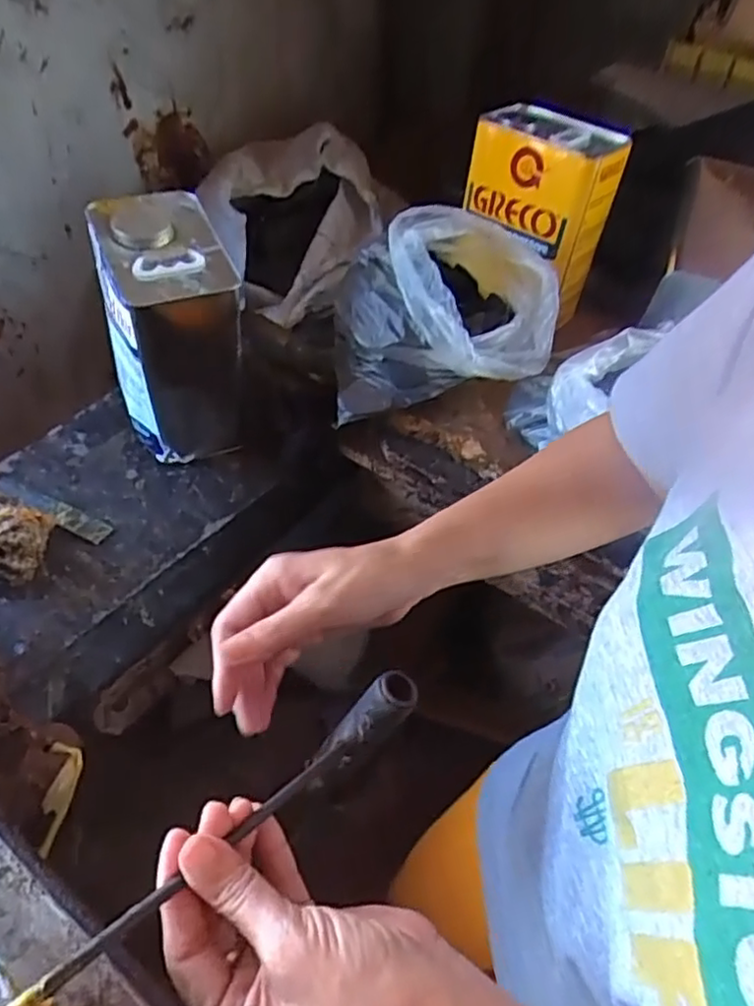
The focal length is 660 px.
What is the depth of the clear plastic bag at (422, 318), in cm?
71.1
